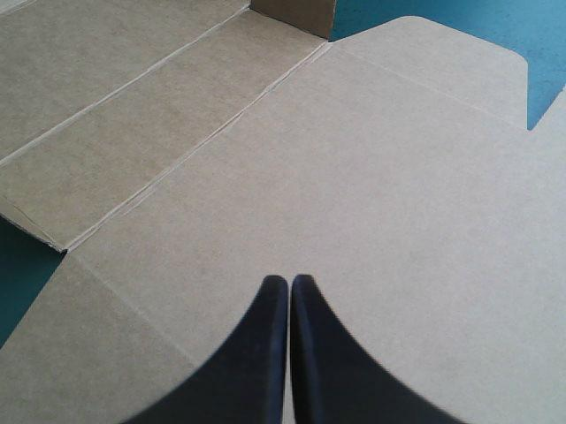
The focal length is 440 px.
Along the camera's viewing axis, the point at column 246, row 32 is 41.5cm out.
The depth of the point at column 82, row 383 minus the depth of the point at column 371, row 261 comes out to -4.5cm.
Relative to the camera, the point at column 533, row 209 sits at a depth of 29.5cm.
